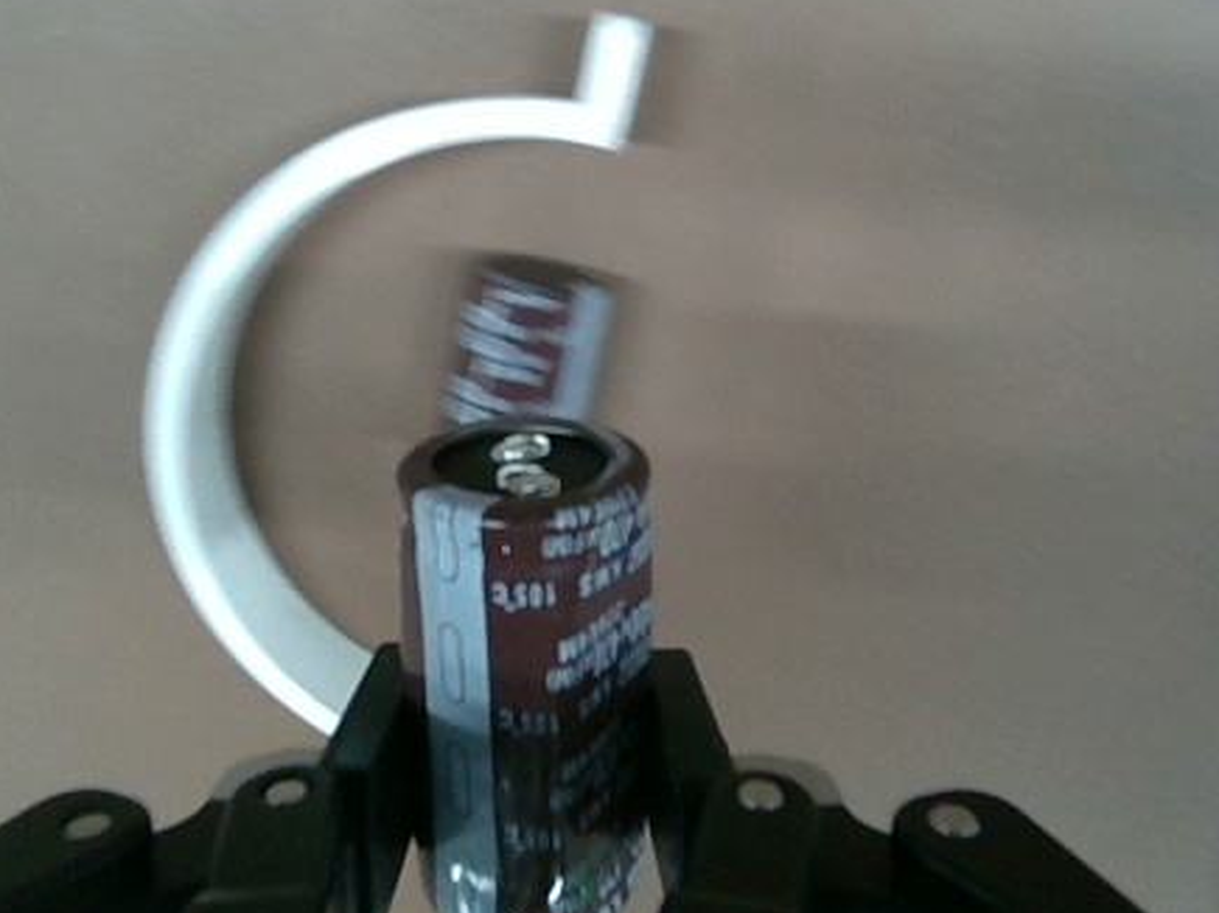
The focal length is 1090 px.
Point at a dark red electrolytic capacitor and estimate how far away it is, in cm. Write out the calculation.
Location: (531, 617)
Endpoints: (411, 687), (646, 683)
Size in the image = sqrt((646 - 411)^2 + (687 - 683)^2) = 235 px
Actual size ≈ 2.8 cm
Depth = focal length * actual size / size in the image = 1090 * 2.8 / 235 = 13.0 cm
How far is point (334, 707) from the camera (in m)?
0.259
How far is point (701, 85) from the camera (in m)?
0.233
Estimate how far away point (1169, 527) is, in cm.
25.8
